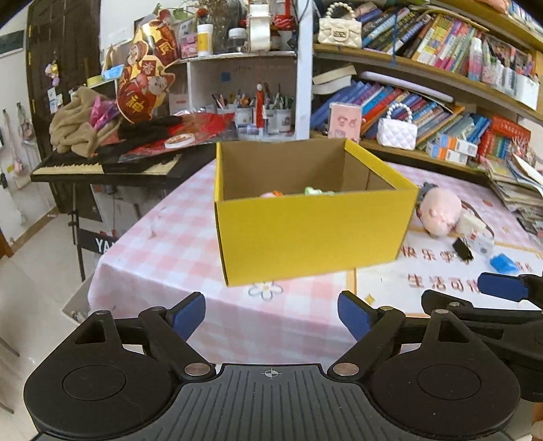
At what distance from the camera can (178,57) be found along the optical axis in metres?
0.71

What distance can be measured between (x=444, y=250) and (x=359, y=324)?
1.155ft

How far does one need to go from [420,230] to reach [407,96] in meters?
0.51

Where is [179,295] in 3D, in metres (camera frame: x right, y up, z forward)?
(-0.120, -0.078, 0.301)

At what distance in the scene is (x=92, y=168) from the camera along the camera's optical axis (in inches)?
25.26

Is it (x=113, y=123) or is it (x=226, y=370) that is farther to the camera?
(x=113, y=123)

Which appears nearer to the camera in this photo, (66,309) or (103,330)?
(103,330)

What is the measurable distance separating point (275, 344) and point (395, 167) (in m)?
0.61

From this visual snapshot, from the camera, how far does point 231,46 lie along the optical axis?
0.70 m

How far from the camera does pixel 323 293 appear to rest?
0.962ft

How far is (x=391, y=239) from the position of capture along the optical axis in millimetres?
307

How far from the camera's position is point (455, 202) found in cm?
36.6

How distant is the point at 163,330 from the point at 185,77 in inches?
39.20

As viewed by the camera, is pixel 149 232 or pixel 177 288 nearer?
pixel 177 288

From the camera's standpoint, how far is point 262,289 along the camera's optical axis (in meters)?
0.30

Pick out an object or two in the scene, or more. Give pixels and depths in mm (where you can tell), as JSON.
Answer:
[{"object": "pink checked tablecloth", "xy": [176, 237], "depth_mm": 378}, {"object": "keyboard piano", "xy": [98, 168], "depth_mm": 626}, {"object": "dark door", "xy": [61, 51]}]

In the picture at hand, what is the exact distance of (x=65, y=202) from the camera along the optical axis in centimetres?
178.5

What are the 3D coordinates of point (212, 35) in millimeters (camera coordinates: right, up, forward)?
(-208, 685, 659)
